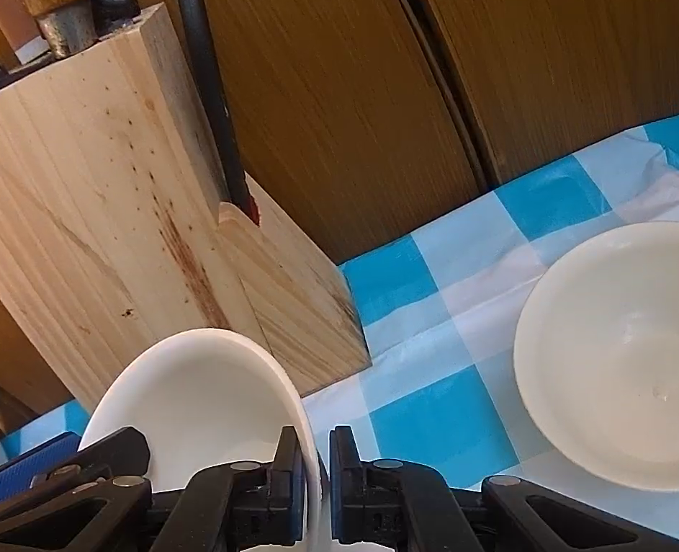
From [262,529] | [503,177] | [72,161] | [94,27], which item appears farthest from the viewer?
[503,177]

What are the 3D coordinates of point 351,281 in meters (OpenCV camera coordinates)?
(0.007, 0.003, 0.327)

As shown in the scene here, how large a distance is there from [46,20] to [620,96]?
1.003ft

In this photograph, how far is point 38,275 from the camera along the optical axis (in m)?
0.210

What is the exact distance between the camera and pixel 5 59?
7.99 inches

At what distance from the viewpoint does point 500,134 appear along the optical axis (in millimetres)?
295

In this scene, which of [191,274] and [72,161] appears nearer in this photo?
[72,161]

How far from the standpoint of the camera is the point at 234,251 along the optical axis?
0.729 feet

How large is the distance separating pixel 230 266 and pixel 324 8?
0.134m

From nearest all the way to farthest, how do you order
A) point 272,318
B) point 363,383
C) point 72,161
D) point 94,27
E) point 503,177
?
point 94,27 → point 72,161 → point 272,318 → point 363,383 → point 503,177

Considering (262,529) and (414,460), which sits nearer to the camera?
(262,529)

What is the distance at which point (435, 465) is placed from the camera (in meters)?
0.220

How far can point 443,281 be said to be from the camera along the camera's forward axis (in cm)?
29.5

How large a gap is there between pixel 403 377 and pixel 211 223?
0.394 ft

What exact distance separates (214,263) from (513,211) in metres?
0.175

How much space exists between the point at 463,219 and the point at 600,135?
107 millimetres

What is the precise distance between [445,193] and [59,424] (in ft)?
1.055

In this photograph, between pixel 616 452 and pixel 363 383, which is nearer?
pixel 616 452

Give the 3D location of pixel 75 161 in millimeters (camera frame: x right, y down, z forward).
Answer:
(-99, -45, 184)

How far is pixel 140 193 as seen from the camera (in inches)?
7.79

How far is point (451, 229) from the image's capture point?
0.315 m

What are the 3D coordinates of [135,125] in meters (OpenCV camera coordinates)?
(-0.074, -0.056, 0.181)

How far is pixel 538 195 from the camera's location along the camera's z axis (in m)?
0.299
